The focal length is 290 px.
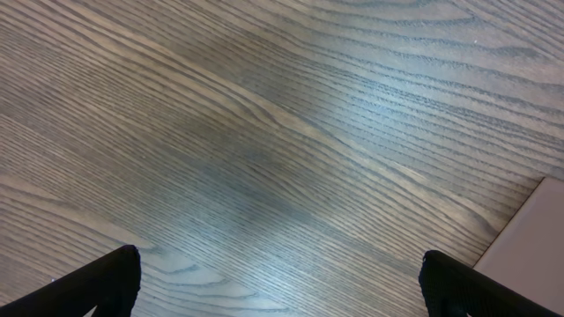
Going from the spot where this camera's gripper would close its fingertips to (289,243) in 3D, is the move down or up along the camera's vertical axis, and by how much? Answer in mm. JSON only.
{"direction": "down", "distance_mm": 40}

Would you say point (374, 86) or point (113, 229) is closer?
point (374, 86)

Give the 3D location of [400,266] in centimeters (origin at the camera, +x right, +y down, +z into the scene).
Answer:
(10.3, 9.4, 25.1)

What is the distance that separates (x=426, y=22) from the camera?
212 mm

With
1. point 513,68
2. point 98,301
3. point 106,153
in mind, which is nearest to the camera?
point 98,301

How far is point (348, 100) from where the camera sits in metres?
0.226

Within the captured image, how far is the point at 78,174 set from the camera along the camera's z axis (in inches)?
9.88

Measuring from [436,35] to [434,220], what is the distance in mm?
148

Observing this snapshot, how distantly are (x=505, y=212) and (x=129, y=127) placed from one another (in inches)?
12.69

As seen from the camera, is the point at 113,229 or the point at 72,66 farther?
the point at 113,229

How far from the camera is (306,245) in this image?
0.252m

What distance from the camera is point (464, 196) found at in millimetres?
235

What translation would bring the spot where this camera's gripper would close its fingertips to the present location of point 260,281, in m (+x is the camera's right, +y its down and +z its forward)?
(-0.020, 0.078, 0.167)

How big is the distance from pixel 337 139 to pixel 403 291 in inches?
5.96

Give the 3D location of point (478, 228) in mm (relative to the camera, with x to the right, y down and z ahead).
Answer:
(166, 58, 240)

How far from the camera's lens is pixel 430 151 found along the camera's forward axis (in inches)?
9.04

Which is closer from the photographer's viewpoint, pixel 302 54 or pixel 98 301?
pixel 98 301

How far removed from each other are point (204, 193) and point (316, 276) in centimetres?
12.6

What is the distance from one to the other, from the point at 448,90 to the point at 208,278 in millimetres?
260

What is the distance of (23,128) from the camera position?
9.66 inches

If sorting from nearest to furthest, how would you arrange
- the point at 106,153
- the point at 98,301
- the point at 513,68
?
the point at 98,301
the point at 513,68
the point at 106,153

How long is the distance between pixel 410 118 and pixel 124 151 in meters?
0.239

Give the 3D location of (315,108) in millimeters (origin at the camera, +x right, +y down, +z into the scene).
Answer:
(25, -41, 228)

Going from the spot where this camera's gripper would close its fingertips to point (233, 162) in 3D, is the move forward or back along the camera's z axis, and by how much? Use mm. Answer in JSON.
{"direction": "forward", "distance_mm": 145}

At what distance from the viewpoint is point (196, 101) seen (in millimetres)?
233

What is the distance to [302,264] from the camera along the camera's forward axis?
0.840ft

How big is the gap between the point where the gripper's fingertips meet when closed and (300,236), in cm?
16.0
